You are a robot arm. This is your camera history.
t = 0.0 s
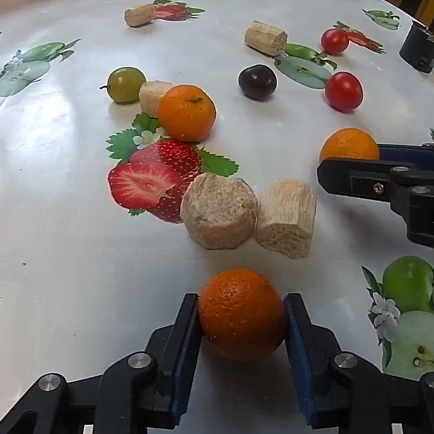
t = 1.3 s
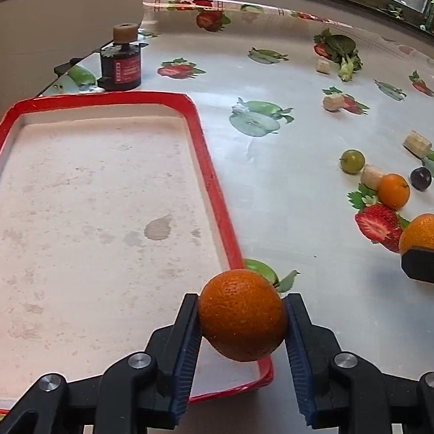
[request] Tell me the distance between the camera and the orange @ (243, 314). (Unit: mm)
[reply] about 98 mm
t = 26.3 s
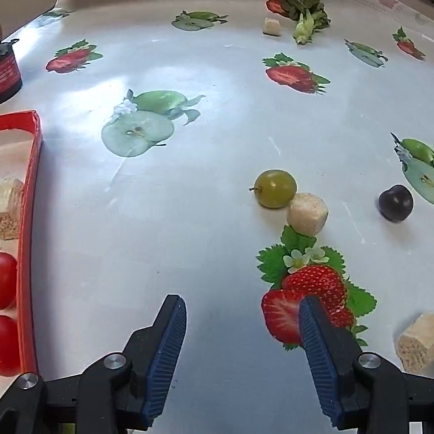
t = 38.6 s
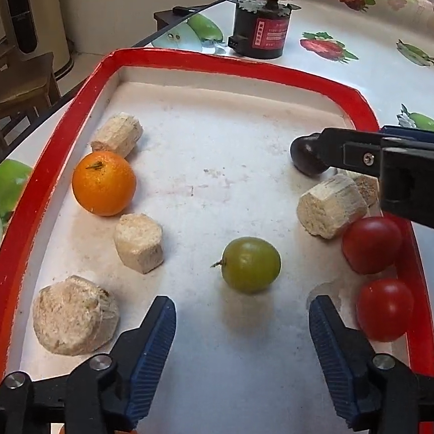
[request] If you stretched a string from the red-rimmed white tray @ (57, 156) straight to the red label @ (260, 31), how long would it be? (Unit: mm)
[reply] about 226 mm
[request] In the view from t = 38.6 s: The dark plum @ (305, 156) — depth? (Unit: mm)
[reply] about 185 mm
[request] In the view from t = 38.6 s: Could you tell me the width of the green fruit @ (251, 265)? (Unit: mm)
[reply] about 27 mm
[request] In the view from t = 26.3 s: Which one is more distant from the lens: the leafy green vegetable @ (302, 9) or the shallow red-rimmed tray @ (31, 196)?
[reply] the leafy green vegetable
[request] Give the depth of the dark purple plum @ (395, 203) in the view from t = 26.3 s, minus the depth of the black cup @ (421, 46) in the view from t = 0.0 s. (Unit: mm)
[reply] -122 mm
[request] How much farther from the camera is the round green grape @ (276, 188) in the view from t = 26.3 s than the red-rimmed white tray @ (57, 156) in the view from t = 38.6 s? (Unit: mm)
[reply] 43 mm
